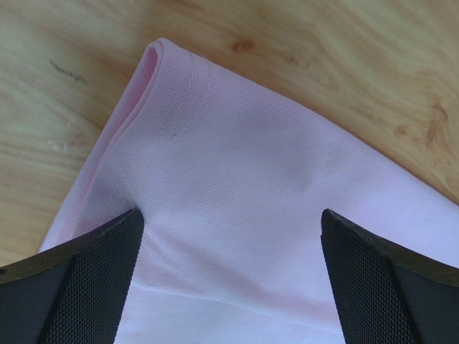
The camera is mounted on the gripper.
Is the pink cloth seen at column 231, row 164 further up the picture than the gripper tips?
Yes.
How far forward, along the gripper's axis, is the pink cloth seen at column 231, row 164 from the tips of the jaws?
13 mm.
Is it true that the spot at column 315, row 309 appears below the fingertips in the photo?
Yes.
